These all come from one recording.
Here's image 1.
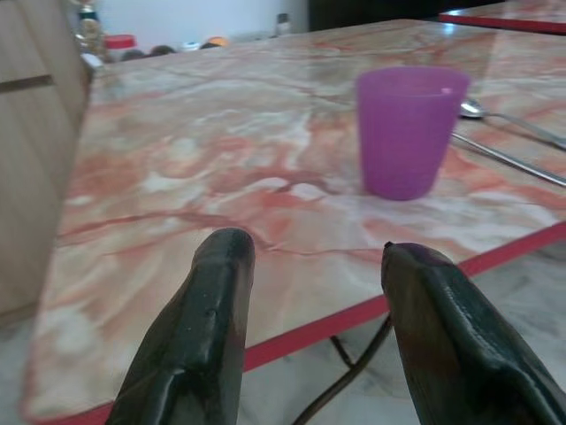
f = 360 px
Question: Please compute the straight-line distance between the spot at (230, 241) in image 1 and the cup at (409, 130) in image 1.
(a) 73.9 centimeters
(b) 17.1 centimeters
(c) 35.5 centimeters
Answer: (b) 17.1 centimeters

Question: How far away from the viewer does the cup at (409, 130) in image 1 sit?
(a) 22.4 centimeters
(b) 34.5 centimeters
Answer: (a) 22.4 centimeters

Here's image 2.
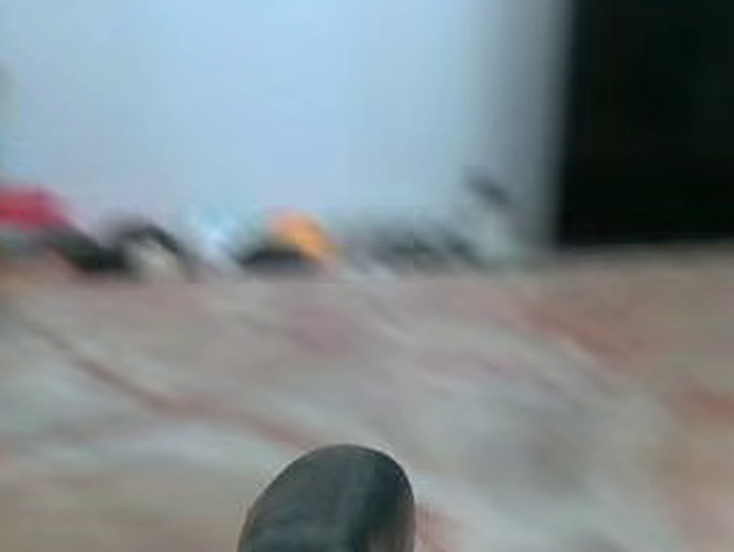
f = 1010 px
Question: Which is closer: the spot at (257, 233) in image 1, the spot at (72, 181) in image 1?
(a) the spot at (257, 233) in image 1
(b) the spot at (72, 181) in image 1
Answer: (a) the spot at (257, 233) in image 1

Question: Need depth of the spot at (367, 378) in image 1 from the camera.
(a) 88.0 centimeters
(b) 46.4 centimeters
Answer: (a) 88.0 centimeters

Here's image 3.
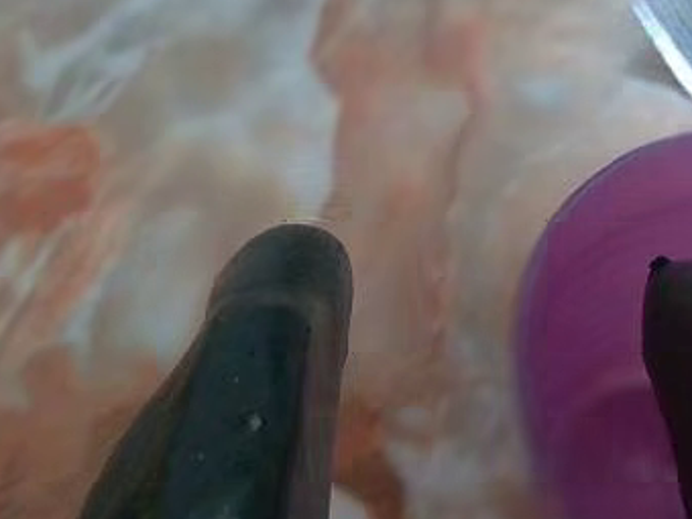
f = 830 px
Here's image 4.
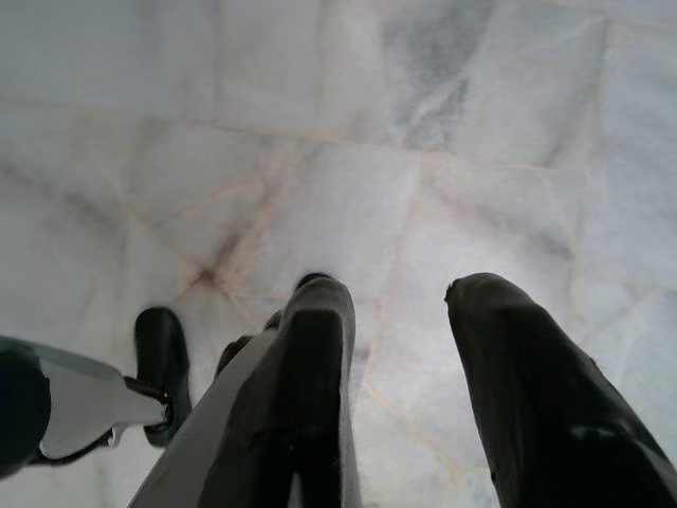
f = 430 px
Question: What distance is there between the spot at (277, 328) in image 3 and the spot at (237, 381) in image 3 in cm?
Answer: 0.8 centimeters

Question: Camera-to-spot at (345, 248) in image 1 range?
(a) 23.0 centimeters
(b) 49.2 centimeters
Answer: (a) 23.0 centimeters

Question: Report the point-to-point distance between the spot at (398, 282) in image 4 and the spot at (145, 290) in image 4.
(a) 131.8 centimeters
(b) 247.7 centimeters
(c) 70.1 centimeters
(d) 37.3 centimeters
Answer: (d) 37.3 centimeters

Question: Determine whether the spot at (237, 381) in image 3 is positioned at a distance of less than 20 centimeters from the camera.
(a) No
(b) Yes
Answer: (b) Yes

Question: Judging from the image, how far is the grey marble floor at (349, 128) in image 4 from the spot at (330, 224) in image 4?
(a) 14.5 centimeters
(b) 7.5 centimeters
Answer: (a) 14.5 centimeters

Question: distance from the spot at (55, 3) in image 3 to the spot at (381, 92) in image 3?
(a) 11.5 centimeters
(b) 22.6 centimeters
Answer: (a) 11.5 centimeters

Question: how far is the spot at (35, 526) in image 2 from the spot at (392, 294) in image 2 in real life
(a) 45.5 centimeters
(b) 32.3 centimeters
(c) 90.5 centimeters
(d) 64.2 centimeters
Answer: (a) 45.5 centimeters

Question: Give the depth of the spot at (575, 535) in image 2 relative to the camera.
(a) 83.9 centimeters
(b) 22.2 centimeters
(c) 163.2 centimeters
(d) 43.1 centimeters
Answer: (d) 43.1 centimeters

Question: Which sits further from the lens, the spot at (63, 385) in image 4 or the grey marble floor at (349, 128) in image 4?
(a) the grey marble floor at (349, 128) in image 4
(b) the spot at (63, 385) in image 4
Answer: (a) the grey marble floor at (349, 128) in image 4

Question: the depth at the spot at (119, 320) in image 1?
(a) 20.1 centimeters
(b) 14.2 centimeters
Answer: (a) 20.1 centimeters

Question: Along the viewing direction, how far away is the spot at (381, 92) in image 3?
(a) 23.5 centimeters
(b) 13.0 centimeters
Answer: (a) 23.5 centimeters

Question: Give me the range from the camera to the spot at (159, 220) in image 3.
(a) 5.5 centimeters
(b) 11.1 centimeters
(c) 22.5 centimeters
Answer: (c) 22.5 centimeters

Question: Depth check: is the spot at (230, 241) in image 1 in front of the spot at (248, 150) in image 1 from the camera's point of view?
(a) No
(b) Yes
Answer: (b) Yes

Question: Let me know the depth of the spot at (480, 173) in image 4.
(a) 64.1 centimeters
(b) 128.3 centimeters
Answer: (a) 64.1 centimeters

